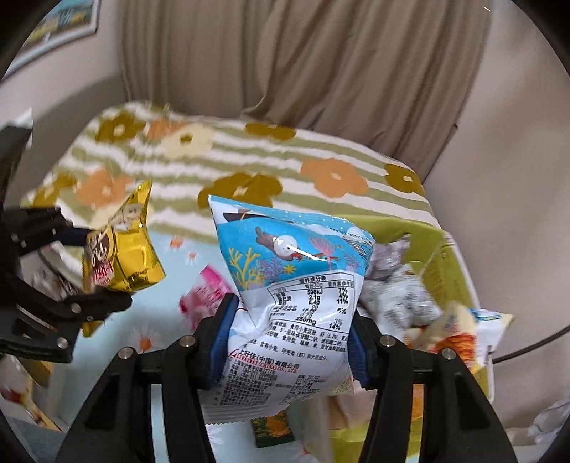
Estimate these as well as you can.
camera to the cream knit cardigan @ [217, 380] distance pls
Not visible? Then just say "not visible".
not visible
Can you see the green box?
Yep.
Point [243, 93] from the blue-white packet @ [295, 285], distance? Not visible? Then just say "not visible".
Around 54.3 inches, point to point.
